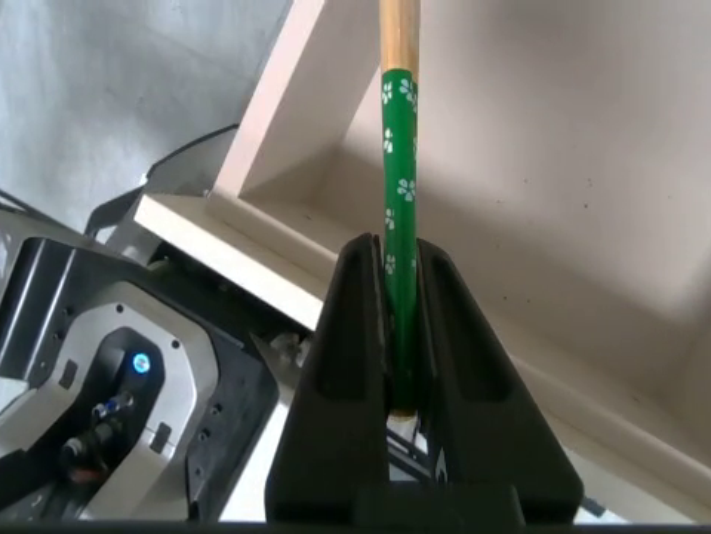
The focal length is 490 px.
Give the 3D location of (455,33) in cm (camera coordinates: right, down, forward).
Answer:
(8.3, -19.5, 40.3)

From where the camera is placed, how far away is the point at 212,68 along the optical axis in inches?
33.09

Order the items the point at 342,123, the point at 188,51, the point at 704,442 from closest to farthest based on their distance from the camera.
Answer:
1. the point at 704,442
2. the point at 342,123
3. the point at 188,51

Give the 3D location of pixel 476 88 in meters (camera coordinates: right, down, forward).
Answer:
(0.101, -0.149, 0.404)

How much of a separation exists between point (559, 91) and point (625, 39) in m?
0.060

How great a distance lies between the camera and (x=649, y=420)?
300 millimetres

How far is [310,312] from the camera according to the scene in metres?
0.277

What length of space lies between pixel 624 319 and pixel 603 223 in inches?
3.19

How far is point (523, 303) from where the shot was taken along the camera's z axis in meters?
0.413

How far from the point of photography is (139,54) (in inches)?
34.61

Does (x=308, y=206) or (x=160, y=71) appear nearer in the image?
(x=308, y=206)

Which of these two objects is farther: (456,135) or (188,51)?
(188,51)

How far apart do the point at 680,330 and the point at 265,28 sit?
0.736 metres

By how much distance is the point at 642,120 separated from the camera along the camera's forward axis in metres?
0.377

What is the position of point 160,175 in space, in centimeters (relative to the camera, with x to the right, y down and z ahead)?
(-26.1, -12.2, 64.9)

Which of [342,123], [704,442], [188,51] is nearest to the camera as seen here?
[704,442]

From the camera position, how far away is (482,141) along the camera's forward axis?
0.408 meters

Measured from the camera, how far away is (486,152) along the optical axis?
0.407 meters

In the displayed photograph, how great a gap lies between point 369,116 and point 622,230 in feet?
0.756

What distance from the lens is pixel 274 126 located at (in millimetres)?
310

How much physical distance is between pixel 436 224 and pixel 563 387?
186 mm

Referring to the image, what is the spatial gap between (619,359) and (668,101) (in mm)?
207

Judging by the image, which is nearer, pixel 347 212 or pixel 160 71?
pixel 347 212
